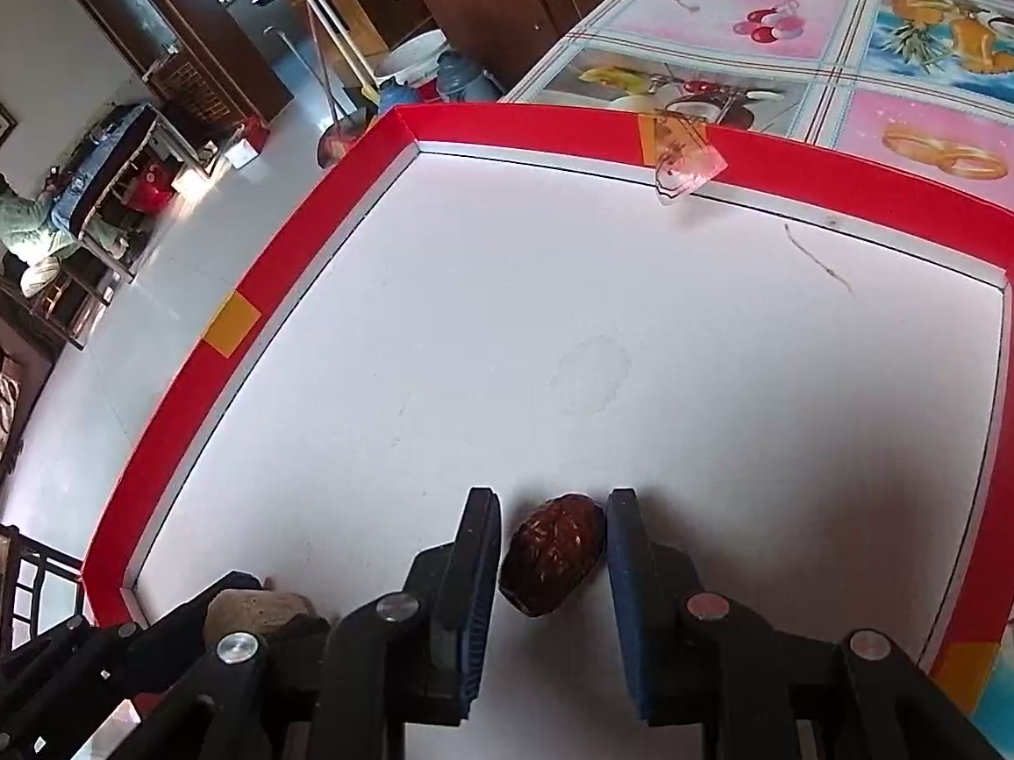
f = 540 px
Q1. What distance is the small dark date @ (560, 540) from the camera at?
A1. The depth of the small dark date @ (560, 540) is 0.115 m.

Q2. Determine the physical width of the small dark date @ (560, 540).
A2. Side to side, the width of the small dark date @ (560, 540) is about 0.019 m.

